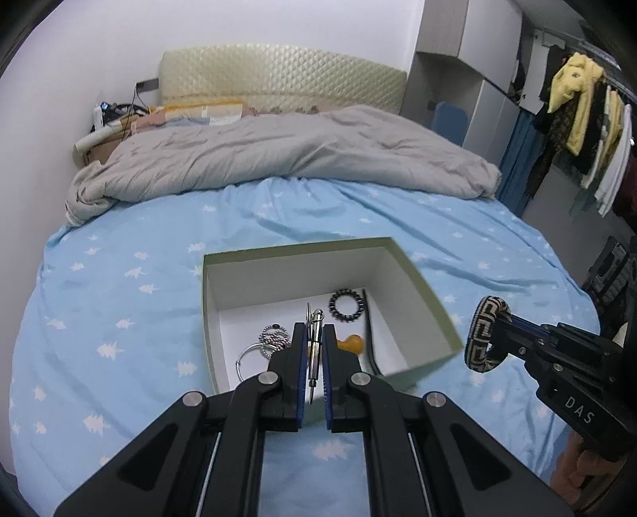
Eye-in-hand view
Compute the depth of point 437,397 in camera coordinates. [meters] about 0.064 m
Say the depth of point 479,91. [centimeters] about 117.5 cm
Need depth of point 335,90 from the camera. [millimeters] about 1388 mm
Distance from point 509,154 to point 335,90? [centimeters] about 177.0 cm
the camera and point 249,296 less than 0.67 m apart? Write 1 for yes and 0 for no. 1
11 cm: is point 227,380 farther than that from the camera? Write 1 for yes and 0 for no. 1
